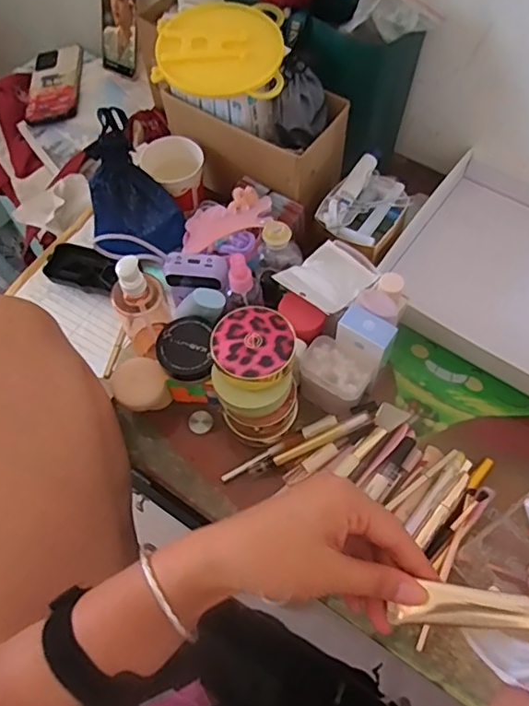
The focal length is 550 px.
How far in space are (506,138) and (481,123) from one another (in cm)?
3.4

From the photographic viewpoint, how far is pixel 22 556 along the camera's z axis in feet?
1.37

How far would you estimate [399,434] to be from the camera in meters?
0.52

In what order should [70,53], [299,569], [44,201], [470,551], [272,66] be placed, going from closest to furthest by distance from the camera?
[299,569] → [470,551] → [272,66] → [44,201] → [70,53]

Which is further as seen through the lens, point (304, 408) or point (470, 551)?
point (304, 408)

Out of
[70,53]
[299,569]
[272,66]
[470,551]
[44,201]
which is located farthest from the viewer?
[70,53]

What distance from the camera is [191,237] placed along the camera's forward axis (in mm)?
592

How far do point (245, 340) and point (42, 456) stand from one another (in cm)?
18.9

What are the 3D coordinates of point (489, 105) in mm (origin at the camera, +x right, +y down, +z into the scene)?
(255, -280, 614)

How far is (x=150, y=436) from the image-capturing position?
0.58 m

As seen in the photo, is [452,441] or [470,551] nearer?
[470,551]

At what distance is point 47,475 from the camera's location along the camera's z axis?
429 mm

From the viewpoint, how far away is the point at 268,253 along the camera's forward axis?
0.58m

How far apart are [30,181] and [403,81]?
536mm

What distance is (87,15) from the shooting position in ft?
3.22

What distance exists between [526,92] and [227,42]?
0.32m

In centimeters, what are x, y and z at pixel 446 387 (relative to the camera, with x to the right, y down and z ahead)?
(19.5, 3.7, 58.4)

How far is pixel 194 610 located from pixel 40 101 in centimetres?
77.9

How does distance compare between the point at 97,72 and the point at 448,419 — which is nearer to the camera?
the point at 448,419

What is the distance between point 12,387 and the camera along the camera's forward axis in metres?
0.43

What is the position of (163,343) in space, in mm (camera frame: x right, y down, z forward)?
(-96, -9, 521)

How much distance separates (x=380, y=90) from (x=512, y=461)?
0.41m

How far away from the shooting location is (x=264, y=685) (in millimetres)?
724
